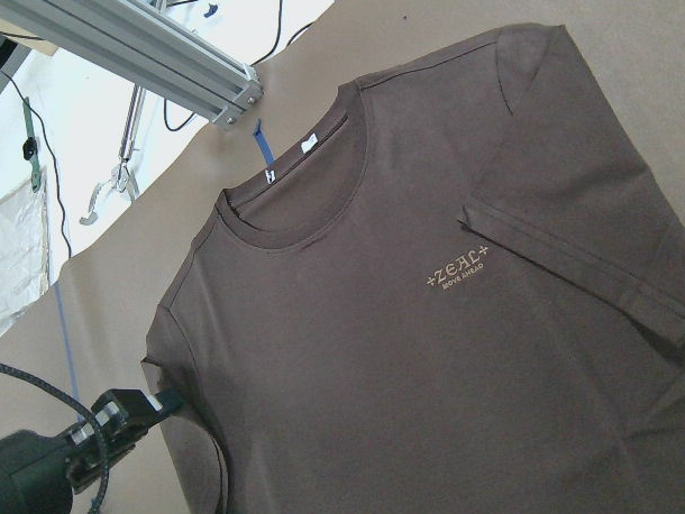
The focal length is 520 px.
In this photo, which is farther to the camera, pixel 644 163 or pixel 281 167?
pixel 281 167

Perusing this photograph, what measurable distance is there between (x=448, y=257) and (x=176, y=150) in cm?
54.7

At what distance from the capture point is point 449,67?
1.417ft

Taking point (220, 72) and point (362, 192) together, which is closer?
point (362, 192)

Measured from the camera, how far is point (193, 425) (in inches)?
20.92

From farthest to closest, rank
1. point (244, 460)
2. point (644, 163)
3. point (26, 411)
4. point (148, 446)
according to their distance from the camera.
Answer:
point (26, 411) → point (148, 446) → point (244, 460) → point (644, 163)

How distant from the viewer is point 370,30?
48.6cm

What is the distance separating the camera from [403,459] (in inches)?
15.69

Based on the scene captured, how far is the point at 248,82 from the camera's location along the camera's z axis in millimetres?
528

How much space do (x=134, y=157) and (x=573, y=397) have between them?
0.770 metres

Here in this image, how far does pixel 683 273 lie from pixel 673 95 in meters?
0.117

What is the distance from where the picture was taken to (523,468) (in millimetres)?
349

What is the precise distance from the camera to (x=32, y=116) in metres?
1.128

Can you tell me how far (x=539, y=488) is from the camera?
34.2 centimetres

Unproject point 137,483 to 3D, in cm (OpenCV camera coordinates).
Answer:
(-22.5, 24.8, 56.8)

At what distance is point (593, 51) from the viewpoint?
369 millimetres

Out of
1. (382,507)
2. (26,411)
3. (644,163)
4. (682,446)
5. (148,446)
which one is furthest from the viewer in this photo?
(26,411)

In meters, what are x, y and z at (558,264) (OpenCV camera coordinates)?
(0.149, 0.005, 0.357)

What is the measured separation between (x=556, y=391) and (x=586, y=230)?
110 mm

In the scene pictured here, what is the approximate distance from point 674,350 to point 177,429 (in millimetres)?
457

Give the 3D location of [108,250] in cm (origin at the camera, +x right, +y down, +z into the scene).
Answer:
(-30.3, -0.8, 67.4)

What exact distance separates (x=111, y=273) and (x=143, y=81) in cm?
27.6
